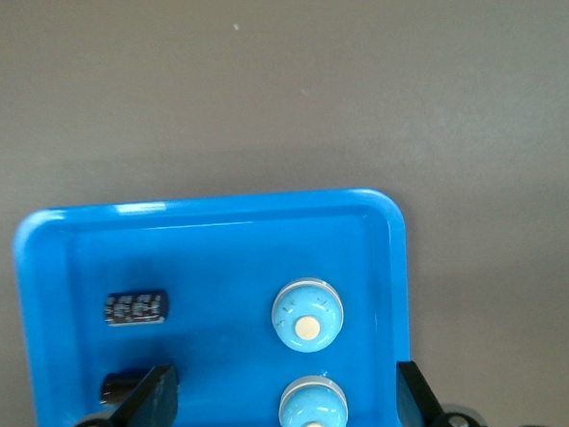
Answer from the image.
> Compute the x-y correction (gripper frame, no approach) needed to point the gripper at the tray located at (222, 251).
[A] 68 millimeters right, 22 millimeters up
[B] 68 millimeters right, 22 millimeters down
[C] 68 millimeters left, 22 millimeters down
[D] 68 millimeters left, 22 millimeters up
D
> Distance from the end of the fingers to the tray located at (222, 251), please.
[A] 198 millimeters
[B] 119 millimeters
A
